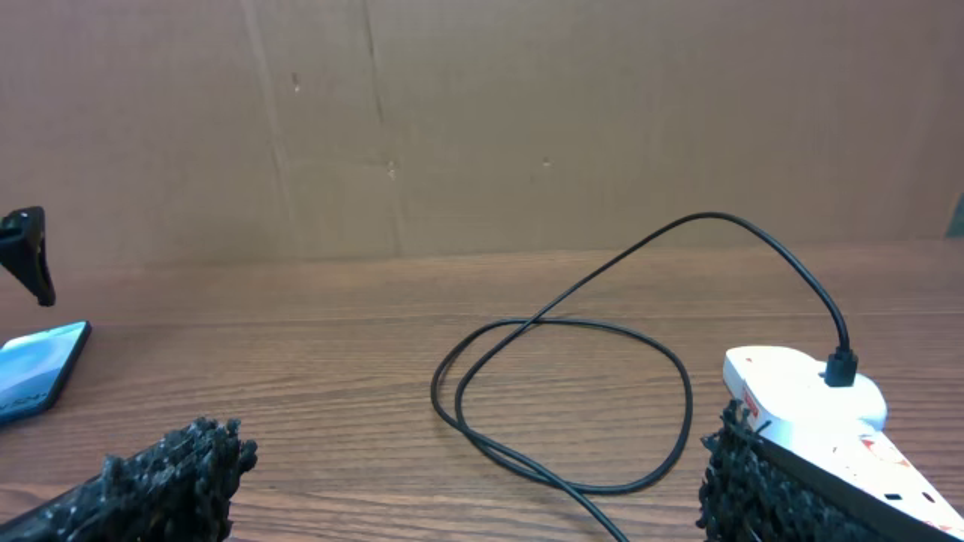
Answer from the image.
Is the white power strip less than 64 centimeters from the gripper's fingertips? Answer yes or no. yes
